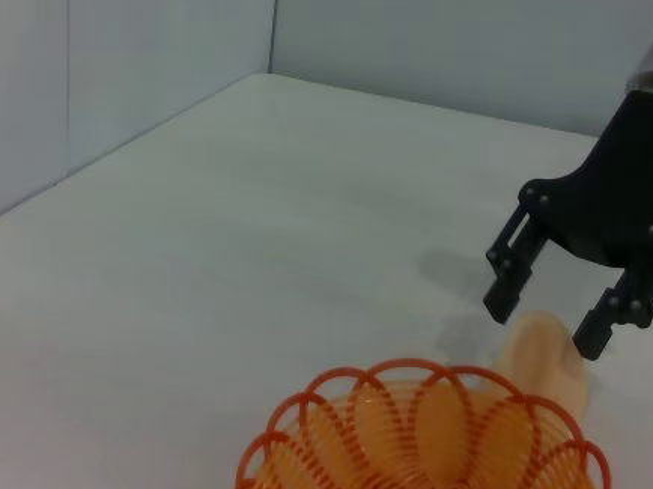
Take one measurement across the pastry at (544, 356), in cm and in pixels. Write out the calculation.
Actual span ≈ 4.9 cm
Edges: (510, 337), (587, 381)
Span in the image = √((587 − 510)² + (381 − 337)²) = 89 px
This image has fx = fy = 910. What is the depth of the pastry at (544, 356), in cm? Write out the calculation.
Distance = focal length × actual span / span in the image = 910 × 4.9 / 89 = 50.1 cm
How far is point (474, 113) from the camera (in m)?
1.015
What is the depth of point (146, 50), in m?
0.802
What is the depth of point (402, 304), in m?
0.601
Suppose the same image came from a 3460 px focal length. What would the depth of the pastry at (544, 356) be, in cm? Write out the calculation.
Distance = focal length × actual span / span in the image = 3460 × 4.9 / 89 = 190.5 cm
